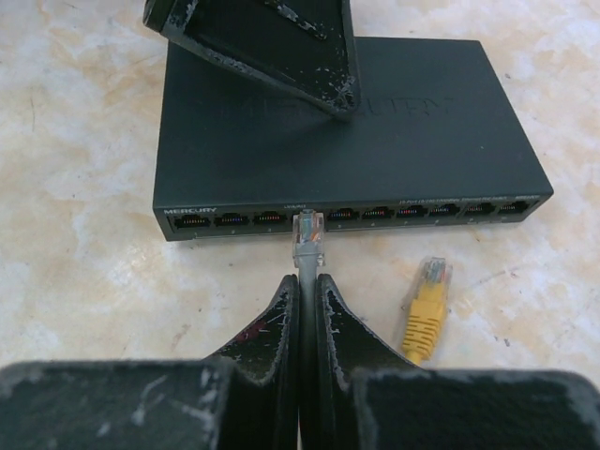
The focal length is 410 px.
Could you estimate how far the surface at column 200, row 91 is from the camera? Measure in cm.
17.3 centimeters

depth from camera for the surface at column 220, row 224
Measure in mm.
157 millimeters

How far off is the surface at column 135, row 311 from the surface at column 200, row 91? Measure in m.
0.093 meters

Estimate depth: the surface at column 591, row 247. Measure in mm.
190 millimeters

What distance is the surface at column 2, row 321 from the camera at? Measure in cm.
15.6 centimeters

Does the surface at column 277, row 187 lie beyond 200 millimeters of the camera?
no

